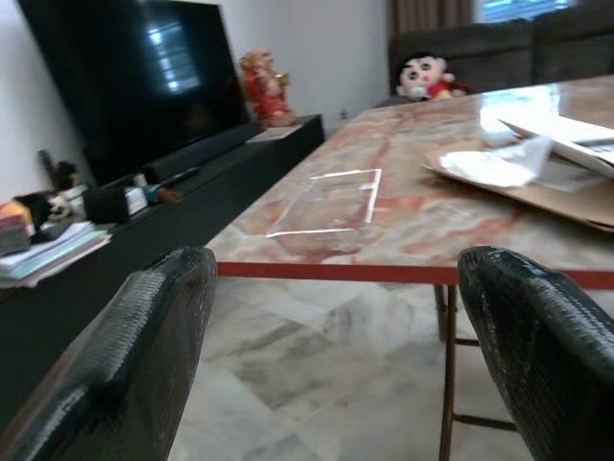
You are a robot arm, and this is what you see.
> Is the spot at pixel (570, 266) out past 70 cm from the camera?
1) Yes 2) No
2
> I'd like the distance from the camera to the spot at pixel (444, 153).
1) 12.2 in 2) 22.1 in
2
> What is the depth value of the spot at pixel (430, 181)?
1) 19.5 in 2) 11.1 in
1
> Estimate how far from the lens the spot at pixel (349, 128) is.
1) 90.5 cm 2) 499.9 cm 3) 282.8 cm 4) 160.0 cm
1
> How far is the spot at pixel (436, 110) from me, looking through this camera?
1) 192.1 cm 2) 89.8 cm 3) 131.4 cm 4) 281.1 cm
2
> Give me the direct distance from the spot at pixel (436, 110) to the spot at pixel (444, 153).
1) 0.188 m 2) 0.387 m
2
